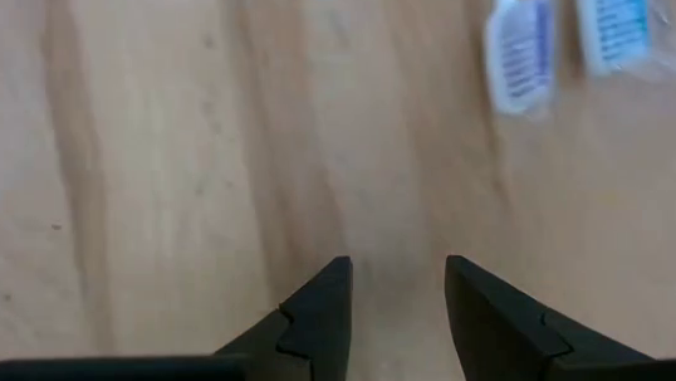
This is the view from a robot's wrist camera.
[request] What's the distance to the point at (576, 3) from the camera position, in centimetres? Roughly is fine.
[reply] 12
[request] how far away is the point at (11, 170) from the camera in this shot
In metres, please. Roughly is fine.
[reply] 0.11
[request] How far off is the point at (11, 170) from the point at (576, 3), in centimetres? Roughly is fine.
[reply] 17
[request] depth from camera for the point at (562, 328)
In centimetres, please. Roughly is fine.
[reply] 6
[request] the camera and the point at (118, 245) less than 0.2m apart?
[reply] yes
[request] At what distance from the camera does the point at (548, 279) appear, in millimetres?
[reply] 121
